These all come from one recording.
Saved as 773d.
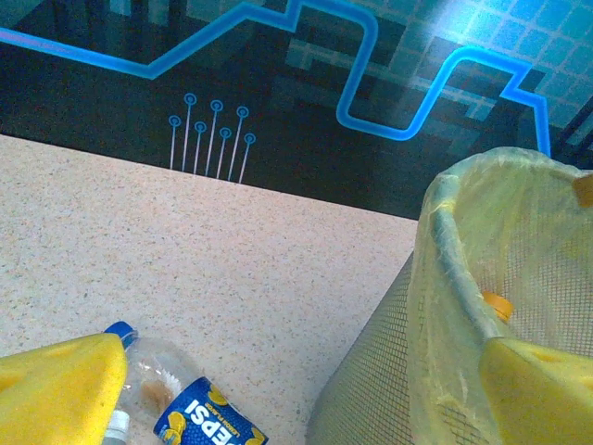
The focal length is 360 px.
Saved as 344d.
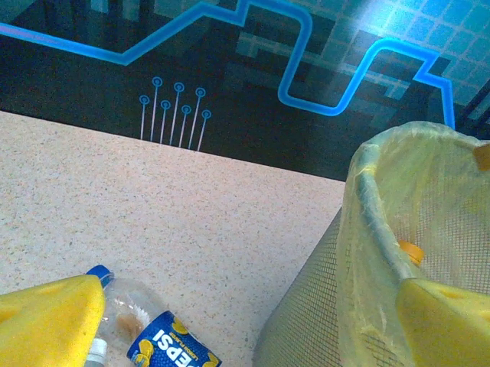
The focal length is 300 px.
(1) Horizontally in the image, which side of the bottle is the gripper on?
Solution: right
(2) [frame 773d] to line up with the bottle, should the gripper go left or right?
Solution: left
